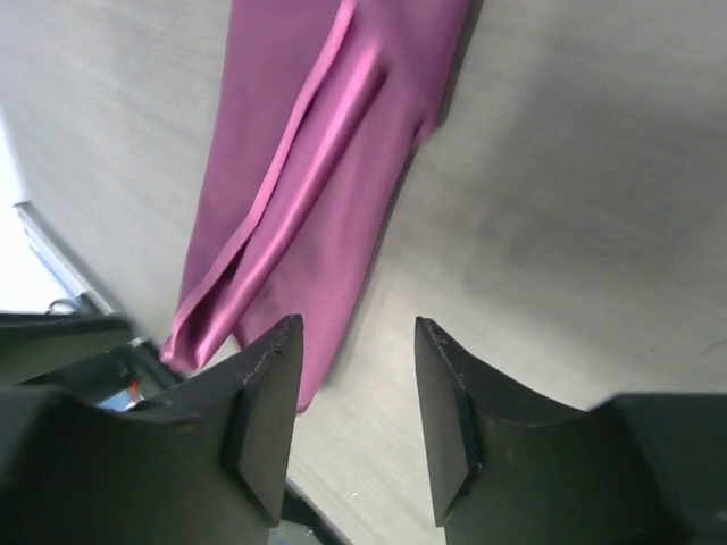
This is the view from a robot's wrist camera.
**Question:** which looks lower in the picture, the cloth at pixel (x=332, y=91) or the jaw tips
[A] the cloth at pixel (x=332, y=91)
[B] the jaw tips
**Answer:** B

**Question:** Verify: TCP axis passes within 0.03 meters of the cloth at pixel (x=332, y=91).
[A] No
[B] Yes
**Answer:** A

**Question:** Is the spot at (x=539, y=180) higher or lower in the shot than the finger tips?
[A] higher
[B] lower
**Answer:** A

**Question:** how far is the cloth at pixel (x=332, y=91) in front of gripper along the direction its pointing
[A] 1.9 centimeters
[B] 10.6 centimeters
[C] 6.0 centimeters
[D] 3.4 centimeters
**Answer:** C

